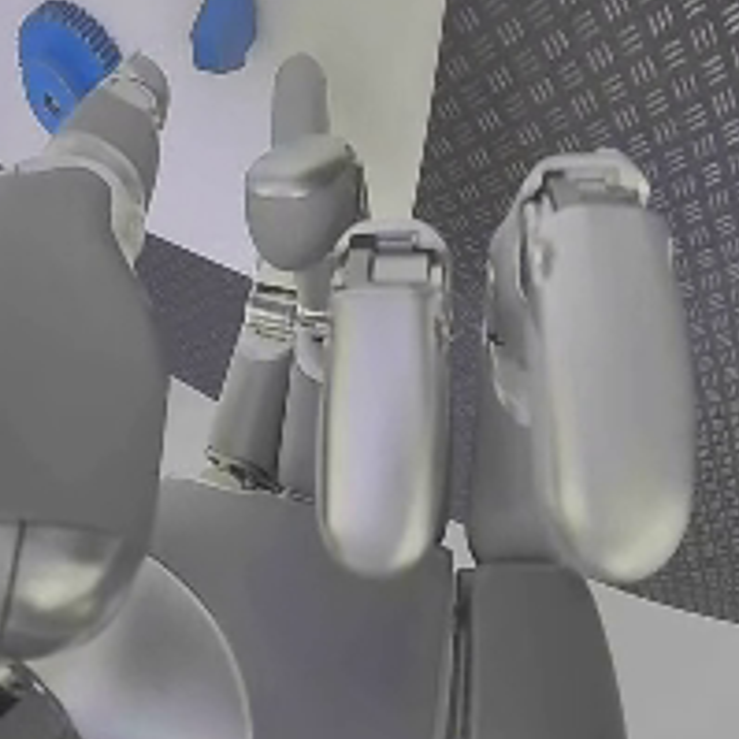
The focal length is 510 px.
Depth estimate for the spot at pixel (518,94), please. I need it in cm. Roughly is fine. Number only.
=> 13
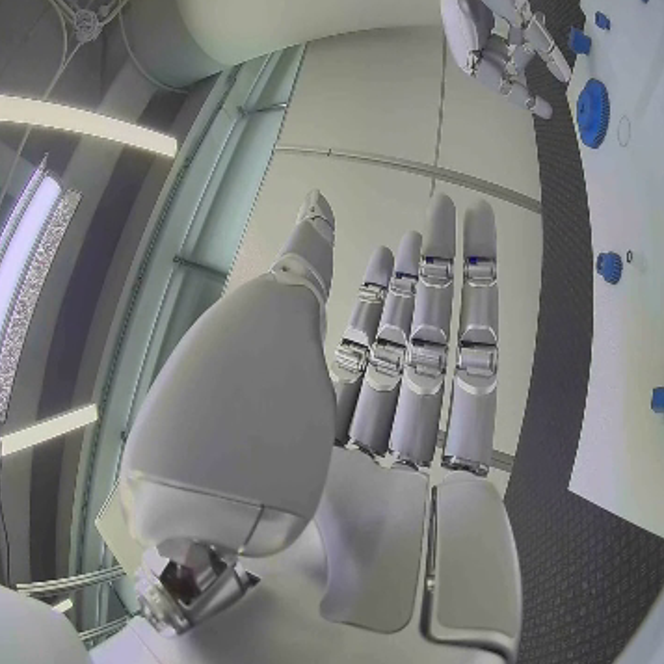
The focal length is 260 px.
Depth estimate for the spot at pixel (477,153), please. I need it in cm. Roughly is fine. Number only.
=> 92
